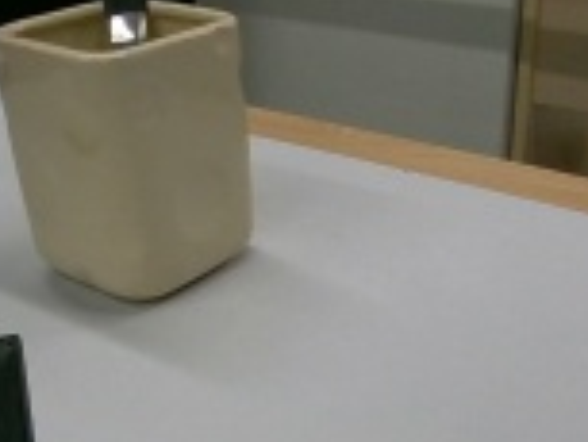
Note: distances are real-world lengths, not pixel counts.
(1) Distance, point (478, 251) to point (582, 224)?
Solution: 0.061 m
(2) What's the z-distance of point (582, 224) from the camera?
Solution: 0.409 m
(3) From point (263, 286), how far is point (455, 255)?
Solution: 0.092 m
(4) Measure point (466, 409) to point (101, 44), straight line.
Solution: 0.227 m
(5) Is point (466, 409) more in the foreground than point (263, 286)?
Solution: Yes
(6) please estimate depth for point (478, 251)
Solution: 0.389 m
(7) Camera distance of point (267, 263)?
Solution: 0.388 m
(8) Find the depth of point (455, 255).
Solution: 0.388 m
